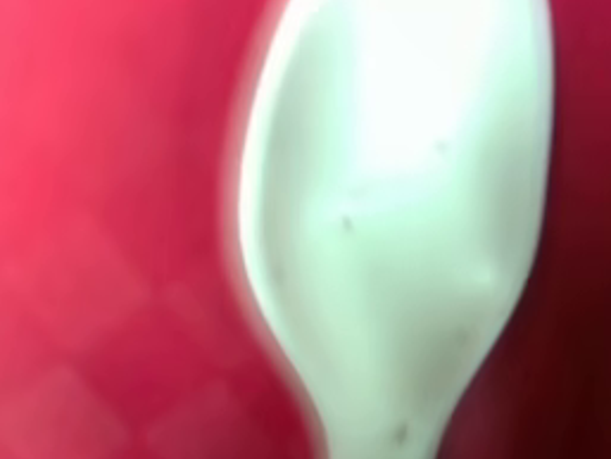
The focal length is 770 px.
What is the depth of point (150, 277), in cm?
8.3
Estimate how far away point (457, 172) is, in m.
0.08
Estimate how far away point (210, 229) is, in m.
0.08
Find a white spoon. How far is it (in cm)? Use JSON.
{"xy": [329, 217], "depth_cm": 8.1}
